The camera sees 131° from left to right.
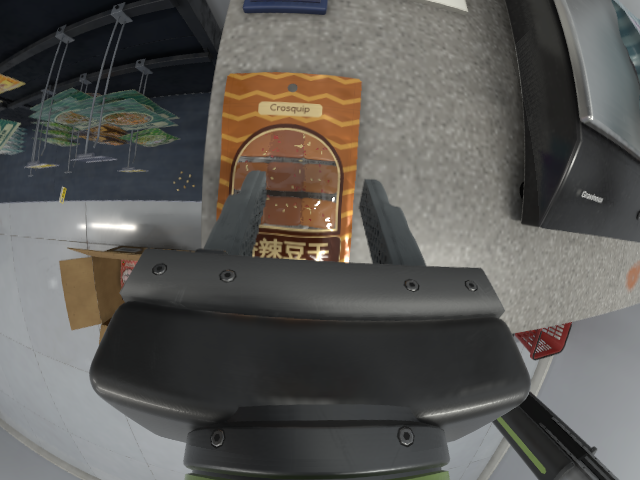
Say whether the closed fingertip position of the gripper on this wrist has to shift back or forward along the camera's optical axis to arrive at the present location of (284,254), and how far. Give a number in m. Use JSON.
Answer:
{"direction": "forward", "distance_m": 0.048}

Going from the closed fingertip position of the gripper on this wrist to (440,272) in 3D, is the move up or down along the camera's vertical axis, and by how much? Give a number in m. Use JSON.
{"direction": "down", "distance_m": 0.040}

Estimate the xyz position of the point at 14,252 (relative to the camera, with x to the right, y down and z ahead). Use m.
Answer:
(-1.913, 0.078, 0.989)

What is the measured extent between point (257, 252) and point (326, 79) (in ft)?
0.48

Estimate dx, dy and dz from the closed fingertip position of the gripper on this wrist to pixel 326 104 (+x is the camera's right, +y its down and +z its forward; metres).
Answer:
(0.009, -0.076, 0.040)

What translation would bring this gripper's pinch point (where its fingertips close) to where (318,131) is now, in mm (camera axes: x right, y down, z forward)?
(2, -53, 40)

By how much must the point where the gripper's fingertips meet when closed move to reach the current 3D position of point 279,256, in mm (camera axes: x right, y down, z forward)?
(-27, 42, 48)

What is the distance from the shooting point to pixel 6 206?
37.05 inches

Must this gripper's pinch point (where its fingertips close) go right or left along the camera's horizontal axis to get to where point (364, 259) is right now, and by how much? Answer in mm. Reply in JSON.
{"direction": "right", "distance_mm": 40}

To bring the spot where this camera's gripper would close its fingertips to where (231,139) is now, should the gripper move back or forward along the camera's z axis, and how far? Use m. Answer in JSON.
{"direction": "forward", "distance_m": 0.038}

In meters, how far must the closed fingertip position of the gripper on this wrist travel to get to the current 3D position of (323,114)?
0.08

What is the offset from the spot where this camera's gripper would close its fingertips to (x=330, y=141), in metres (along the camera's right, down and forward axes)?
(0.011, -0.045, 0.042)

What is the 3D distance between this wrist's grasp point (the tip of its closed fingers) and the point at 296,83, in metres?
0.10

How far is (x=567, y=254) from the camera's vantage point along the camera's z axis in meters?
0.25

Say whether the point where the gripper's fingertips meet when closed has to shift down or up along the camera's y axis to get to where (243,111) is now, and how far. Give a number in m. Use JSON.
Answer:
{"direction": "up", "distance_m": 0.070}

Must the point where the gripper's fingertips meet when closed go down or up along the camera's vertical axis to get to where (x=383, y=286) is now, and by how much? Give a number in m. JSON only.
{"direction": "down", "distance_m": 0.042}

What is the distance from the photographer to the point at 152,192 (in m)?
0.90

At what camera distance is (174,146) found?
34.54 inches

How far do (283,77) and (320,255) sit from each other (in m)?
0.14

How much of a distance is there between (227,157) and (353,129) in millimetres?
100
